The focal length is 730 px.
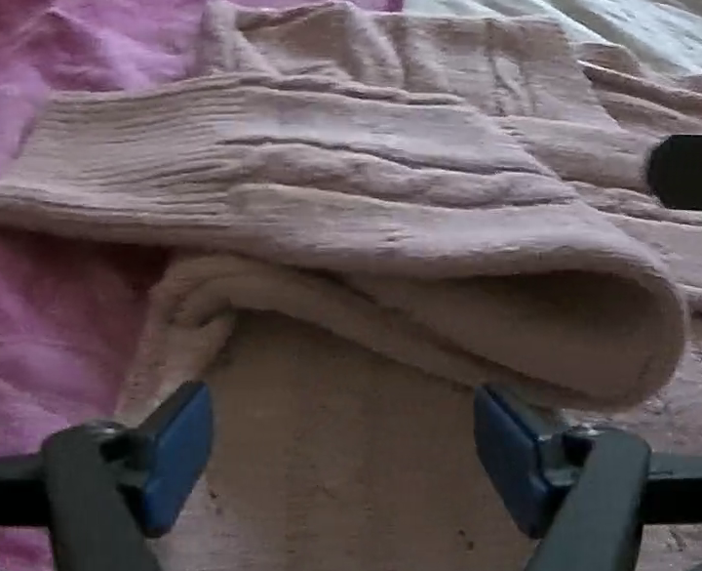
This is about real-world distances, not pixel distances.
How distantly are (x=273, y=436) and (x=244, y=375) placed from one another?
2.0 centimetres

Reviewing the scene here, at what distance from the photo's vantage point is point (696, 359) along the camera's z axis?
25.2 centimetres

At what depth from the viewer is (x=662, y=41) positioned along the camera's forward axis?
0.420 m

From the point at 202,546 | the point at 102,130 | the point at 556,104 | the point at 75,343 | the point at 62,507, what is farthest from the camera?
the point at 556,104

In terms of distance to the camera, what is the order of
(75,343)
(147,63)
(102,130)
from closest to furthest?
(75,343) → (102,130) → (147,63)

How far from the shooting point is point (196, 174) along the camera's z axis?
0.226 m

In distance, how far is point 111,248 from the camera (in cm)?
22.2

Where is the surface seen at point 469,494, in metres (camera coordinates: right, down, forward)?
(0.034, 0.061, 0.204)

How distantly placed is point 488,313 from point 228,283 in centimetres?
7.5

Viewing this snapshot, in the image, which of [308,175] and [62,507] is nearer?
[62,507]

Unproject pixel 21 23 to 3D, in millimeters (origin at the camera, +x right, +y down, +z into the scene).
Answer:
(-151, -117, 293)

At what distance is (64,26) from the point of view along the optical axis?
0.944 feet

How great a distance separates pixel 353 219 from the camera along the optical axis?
8.32 inches

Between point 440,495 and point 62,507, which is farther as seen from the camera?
point 440,495

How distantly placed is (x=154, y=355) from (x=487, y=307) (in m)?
0.096

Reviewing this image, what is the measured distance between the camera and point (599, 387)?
20.6 centimetres

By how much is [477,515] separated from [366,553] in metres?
0.035

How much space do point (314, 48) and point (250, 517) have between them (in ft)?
0.722

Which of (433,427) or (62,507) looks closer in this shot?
(62,507)

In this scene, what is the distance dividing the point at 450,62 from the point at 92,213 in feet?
0.665

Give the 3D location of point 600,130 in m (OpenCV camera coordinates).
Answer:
(0.117, -0.071, 0.321)

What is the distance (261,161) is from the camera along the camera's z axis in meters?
0.224

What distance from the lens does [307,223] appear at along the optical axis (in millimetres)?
210
